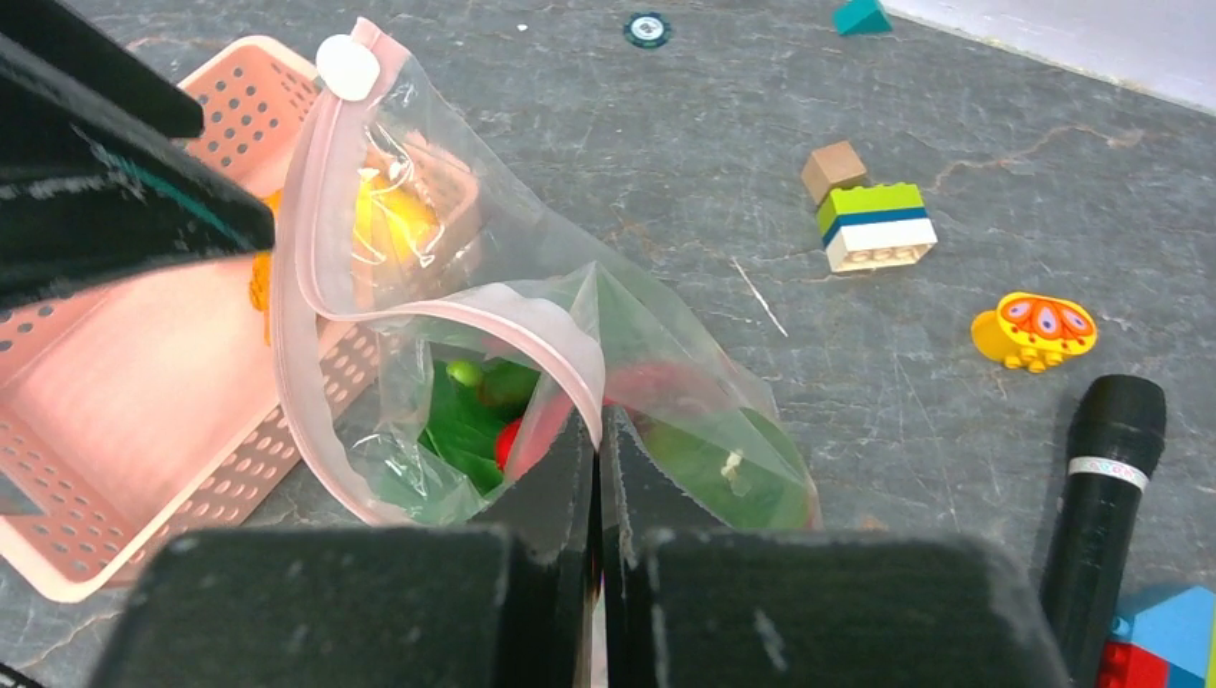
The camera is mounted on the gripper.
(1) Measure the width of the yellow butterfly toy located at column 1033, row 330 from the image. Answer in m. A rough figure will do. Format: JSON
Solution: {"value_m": 0.05}
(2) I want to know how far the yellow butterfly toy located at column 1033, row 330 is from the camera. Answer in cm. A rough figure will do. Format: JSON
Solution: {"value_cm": 40}
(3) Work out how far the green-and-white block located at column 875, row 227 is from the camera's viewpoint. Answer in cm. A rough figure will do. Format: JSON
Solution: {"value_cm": 42}
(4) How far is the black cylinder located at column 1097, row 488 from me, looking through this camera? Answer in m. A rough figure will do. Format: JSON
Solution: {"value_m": 0.36}
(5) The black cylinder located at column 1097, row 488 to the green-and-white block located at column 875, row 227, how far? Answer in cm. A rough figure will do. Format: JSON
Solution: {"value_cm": 20}
